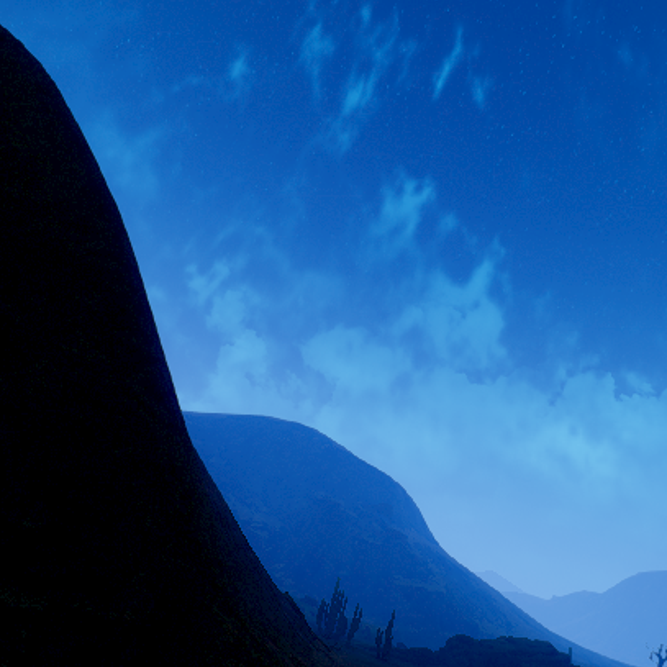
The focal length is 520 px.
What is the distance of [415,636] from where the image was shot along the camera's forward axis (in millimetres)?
79326

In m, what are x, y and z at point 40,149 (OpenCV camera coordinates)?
(-5.96, -3.79, 10.98)

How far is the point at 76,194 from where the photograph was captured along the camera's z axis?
11.1 meters

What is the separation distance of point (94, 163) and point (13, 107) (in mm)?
1808

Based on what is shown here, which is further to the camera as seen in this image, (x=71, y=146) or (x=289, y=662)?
(x=289, y=662)

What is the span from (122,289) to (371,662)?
126 ft

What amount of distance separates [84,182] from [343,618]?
185 feet

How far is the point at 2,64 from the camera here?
11296mm

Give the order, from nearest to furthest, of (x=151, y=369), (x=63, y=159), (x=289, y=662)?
(x=151, y=369) < (x=63, y=159) < (x=289, y=662)

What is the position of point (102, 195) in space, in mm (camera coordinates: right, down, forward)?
(-5015, -3051, 11703)

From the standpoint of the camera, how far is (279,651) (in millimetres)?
13394

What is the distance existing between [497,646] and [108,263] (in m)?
55.8

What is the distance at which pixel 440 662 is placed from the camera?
54.7 metres

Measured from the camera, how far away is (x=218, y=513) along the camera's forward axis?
20047mm

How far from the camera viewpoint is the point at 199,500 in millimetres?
9673

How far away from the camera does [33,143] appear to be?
10.9m

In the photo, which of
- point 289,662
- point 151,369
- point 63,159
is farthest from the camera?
point 289,662

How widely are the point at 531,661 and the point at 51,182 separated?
56.9 meters

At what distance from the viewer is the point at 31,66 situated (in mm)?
11932

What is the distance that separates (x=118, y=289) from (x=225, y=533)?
40.7 ft

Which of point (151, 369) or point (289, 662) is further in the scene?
point (289, 662)

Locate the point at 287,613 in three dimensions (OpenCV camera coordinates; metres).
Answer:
(-1.97, 12.48, 24.29)

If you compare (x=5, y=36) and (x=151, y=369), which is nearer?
(x=151, y=369)
